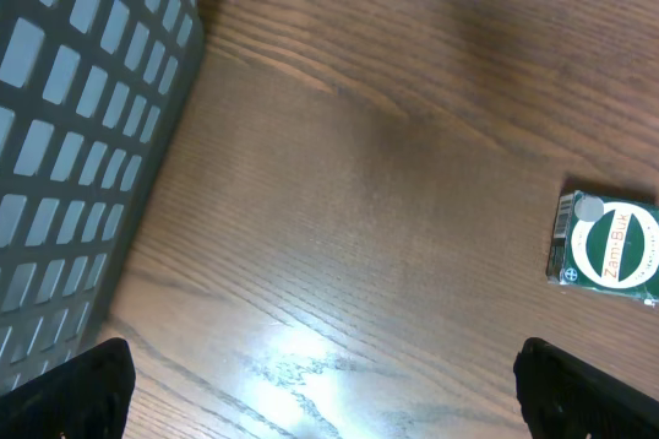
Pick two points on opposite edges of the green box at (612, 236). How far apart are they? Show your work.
Real span ≈ 6.1 cm
Endpoints: (602, 292), (619, 200)
Span in the image = √((619 − 602)² + (292 − 200)²) = 94 px
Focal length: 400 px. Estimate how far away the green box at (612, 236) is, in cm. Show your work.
Distance from the camera = focal length × real span ÷ span in the image = 400 × 6.1 ÷ 94 = 26.0 cm
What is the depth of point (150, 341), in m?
0.32
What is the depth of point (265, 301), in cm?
30.8
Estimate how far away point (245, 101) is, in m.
0.32
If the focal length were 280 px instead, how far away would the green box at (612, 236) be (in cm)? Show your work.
Distance from the camera = focal length × real span ÷ span in the image = 280 × 6.1 ÷ 94 = 18.2 cm
